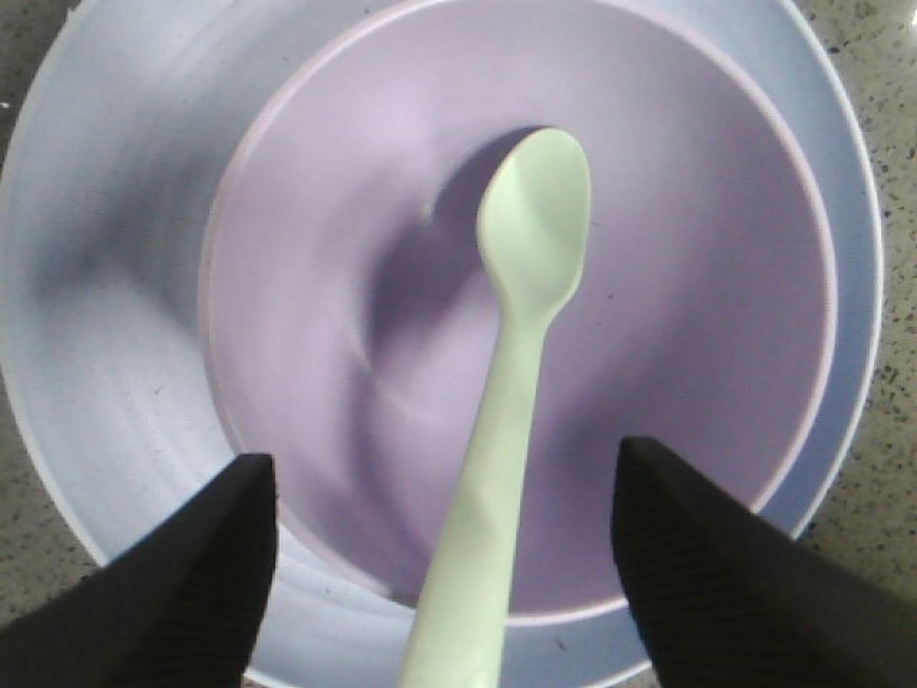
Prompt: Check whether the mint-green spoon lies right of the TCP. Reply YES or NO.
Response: YES.

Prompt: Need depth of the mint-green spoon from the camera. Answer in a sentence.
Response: The distance from the camera to the mint-green spoon is 7.2 inches.

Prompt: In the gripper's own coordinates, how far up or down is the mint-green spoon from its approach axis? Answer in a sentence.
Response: In the end effector frame, the vertical misalignment between the approach axis and the mint-green spoon is 1.2 inches up.

